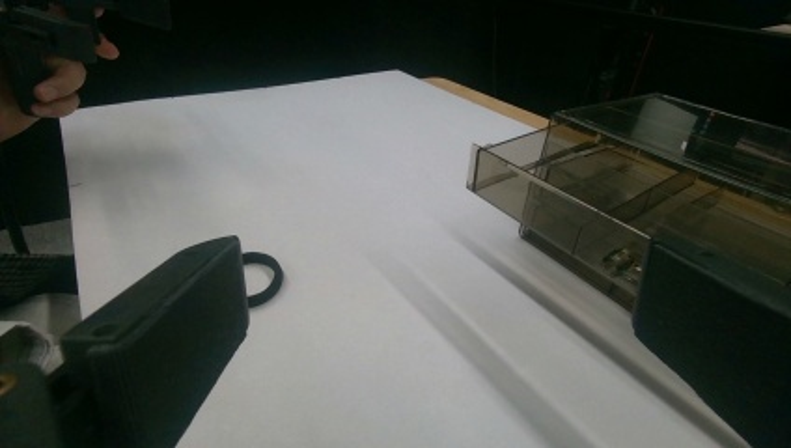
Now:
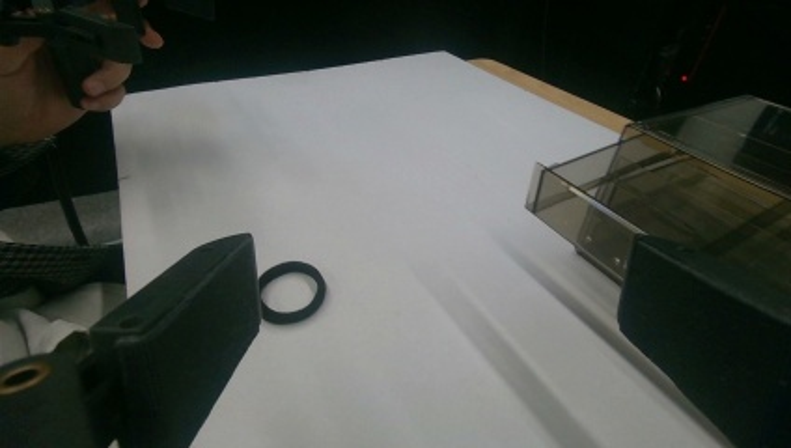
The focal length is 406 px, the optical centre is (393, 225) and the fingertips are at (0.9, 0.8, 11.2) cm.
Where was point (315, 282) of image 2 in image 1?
[272, 270]
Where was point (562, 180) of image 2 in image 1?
[499, 158]
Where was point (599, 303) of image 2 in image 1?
[545, 280]
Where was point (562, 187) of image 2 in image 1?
[500, 166]
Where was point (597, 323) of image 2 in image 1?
[546, 300]
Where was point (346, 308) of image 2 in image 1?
[302, 293]
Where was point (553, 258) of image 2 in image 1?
[499, 242]
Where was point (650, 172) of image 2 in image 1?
[581, 158]
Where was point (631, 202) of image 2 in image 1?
[565, 184]
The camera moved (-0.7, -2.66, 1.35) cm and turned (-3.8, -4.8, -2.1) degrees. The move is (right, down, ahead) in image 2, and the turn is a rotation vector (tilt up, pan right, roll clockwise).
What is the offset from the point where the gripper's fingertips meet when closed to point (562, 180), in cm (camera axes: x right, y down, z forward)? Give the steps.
Same point in image 1: (499, 158)
Lens distortion: small
Corrected for the turn = (499, 158) rotated by (3.8, 4.8, 2.1) degrees = (541, 133)
Disparity in y = 133 − 180 = -47 px
Pixels from centre = 133 − 225 = -92 px
Depth = (focal length × move down − pixels from centre × move ahead) ÷ disparity = (406 × (-2.66) − (-92) × 1.35) ÷ (-47) = (-1079.96 − (-124.2)) ÷ (-47) = -955.76 ÷ (-47) = 20.3 cm
Right of the camera = (x − centre x) × depth ÷ focal length = (562 − 393) × 20.3 ÷ 406 = 8.5 cm
Down from the camera = (y − centre y) × depth ÷ focal length = (180 − 225) × 20.3 ÷ 406 = -2.2 cm
Offset = (right, down, depth) − fingertips = (8.5, -2.2, 20.3) − (0.9, 0.8, 11.2) = (7.6, -3.0, 9.1) cm
Would the fingertips close on that exact spot? no
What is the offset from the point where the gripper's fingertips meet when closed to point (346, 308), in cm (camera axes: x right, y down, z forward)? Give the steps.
Same point in image 1: (302, 293)
Lens distortion: small
Corrected for the turn = (302, 293) rotated by (3.8, 4.8, 2.1) degrees = (336, 262)
Disparity in y = 262 − 308 = -46 px
Pixels from centre = 262 − 225 = 37 px
Depth = (focal length × move down − pixels from centre × move ahead) ÷ disparity = (406 × (-2.66) − 37 × 1.35) ÷ (-46) = (-1079.96 − 49.95) ÷ (-46) = -1129.91 ÷ (-46) = 24.6 cm
Right of the camera = (x − centre x) × depth ÷ focal length = (346 − 393) × 24.6 ÷ 406 = -2.8 cm
Down from the camera = (y − centre y) × depth ÷ focal length = (308 − 225) × 24.6 ÷ 406 = 5.0 cm
Offset = (right, down, depth) − fingertips = (-2.8, 5.0, 24.6) − (0.9, 0.8, 11.2) = (-3.7, 4.2, 13.4) cm
Would the fingertips close on that exact spot? no
